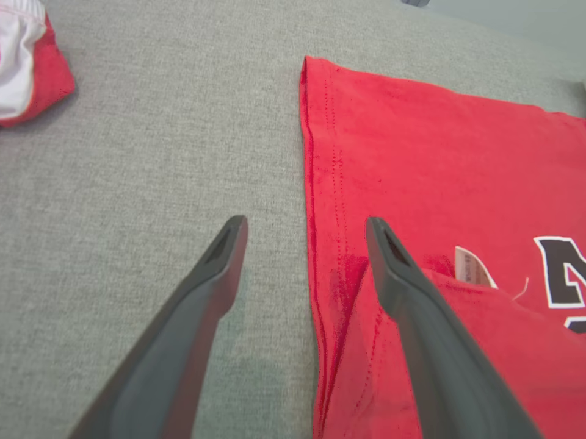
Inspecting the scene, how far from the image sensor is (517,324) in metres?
0.144

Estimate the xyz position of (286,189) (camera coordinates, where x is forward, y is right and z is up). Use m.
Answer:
(0.166, -0.004, 0.017)

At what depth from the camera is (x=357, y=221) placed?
16.5 cm

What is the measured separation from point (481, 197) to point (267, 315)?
0.506 feet

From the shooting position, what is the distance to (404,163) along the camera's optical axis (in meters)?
0.188

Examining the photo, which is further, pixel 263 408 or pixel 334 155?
pixel 334 155

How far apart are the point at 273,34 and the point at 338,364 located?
22.5 cm

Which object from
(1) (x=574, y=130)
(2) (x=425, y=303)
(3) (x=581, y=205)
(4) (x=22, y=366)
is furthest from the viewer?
(1) (x=574, y=130)

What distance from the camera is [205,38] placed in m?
0.204

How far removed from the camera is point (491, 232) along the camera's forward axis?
0.180m

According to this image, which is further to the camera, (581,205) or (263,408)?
(581,205)

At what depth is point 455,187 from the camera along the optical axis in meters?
0.188

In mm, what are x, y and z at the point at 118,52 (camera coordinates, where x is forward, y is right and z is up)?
(184, -113, 108)

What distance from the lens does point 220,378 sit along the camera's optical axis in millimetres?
130

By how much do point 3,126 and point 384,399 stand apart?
22.9 cm

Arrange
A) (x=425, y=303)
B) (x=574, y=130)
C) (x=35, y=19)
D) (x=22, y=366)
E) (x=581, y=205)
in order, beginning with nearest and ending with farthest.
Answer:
1. (x=425, y=303)
2. (x=22, y=366)
3. (x=35, y=19)
4. (x=581, y=205)
5. (x=574, y=130)

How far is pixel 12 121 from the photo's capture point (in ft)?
0.464

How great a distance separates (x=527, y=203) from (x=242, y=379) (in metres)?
0.208

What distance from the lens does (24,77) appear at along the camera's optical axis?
13.8cm

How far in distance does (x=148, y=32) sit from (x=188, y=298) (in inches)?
8.12

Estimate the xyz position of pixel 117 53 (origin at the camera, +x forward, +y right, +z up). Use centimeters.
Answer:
(18.4, -11.3, 10.7)

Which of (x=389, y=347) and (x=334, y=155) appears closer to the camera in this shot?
(x=389, y=347)

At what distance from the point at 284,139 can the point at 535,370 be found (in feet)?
0.581
